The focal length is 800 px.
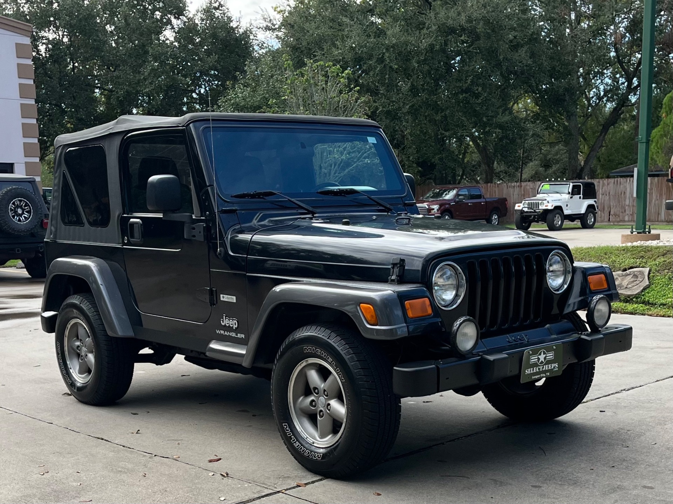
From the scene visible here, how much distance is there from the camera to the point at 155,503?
3904 millimetres

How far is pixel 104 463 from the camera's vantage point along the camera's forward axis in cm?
453

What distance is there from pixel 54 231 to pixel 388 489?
3.71m

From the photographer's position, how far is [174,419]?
554 centimetres

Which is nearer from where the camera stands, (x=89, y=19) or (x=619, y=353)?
(x=619, y=353)

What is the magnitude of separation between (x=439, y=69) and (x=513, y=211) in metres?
8.05

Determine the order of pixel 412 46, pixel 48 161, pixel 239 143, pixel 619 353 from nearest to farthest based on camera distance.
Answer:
1. pixel 239 143
2. pixel 619 353
3. pixel 412 46
4. pixel 48 161

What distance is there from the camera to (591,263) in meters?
4.91

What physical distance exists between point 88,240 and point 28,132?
20.5 metres

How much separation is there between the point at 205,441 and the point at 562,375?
2273 mm

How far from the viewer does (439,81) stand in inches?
1372

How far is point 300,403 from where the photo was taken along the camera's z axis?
14.1 feet

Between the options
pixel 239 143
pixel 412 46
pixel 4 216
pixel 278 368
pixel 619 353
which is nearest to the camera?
pixel 278 368

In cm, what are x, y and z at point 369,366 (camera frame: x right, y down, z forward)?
(16, 56, 392)

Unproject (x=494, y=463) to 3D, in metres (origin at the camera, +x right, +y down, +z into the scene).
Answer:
(0.87, 1.18, 4.46)

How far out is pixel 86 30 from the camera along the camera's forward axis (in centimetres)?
3881

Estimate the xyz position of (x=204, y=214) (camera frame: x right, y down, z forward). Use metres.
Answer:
(-0.81, -0.23, 4.92)

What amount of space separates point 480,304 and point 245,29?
4010 centimetres

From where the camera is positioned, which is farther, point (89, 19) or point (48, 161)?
point (48, 161)

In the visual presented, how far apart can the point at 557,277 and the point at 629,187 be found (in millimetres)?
32577

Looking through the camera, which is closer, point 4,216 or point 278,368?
point 278,368

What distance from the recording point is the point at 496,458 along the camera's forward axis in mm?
4559

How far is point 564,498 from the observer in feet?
12.7
